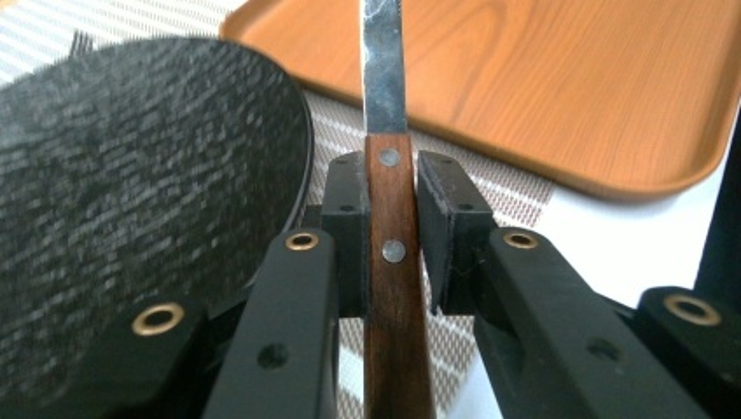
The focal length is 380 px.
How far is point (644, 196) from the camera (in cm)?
14.3
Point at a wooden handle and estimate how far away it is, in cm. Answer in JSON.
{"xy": [397, 358], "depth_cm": 8.6}
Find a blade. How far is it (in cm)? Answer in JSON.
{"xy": [381, 48], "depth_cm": 12.5}
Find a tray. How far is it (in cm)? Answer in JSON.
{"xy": [582, 88], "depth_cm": 18.2}
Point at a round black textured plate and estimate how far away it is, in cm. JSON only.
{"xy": [158, 144], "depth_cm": 18.8}
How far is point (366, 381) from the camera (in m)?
0.086
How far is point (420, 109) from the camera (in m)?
0.186
